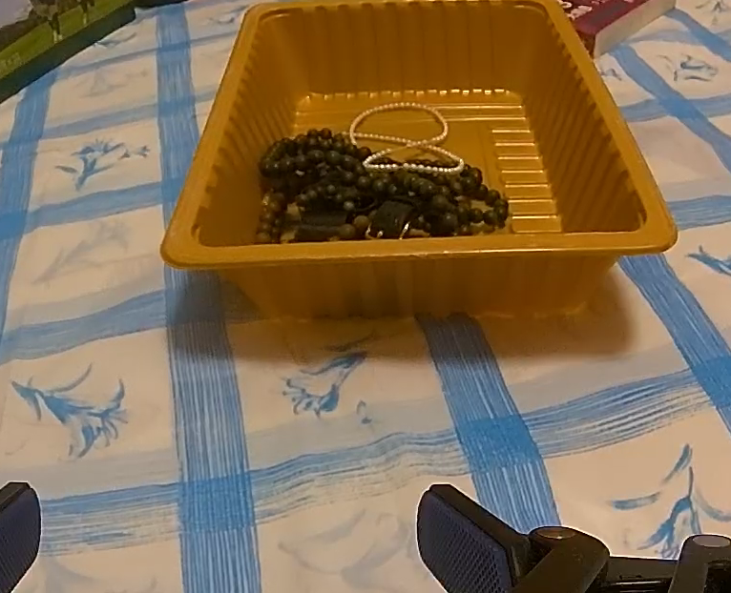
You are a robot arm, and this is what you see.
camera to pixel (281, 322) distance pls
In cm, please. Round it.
Maybe 33 cm.
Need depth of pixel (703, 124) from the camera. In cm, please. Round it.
Somewhere near 44 cm.
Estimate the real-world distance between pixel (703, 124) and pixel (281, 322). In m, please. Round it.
About 0.33 m.
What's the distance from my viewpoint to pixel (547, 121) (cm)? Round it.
Somewhere near 41 cm.
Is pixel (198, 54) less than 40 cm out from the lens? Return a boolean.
false
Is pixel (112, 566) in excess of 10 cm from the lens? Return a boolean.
true
